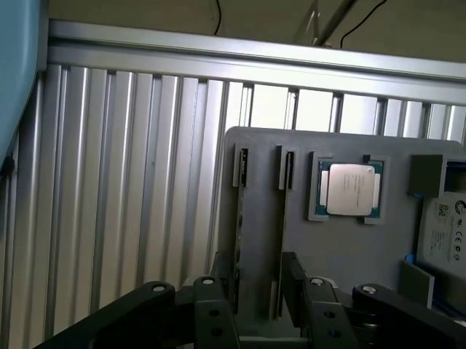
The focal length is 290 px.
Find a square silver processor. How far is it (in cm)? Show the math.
Pixel: (350, 189)
Edge pixels: (349, 214), (352, 164)
Size in pixels = sqrt((352 - 349)^2 + (214 - 164)^2) = 50 px
Real size: about 4.1 cm
Distance from the camera = focal length * real size / size in pixels = 290 * 4.1 / 50 = 23.8 cm
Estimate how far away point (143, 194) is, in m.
0.26
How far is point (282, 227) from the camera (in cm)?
24.1
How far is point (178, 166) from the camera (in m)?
0.25
